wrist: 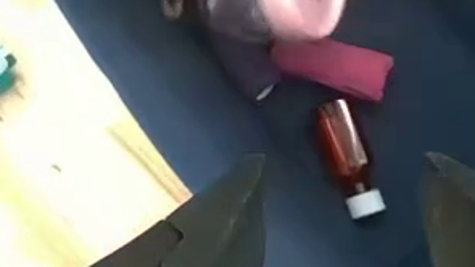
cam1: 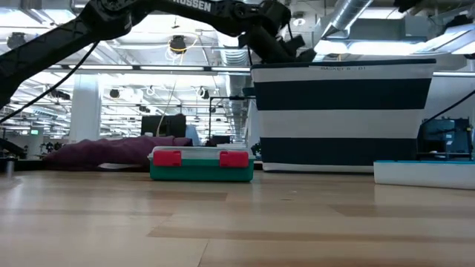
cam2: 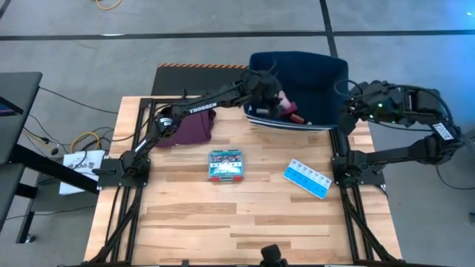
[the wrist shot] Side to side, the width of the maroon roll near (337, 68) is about 4.3 cm.
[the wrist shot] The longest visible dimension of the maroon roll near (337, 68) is 10.8 cm.
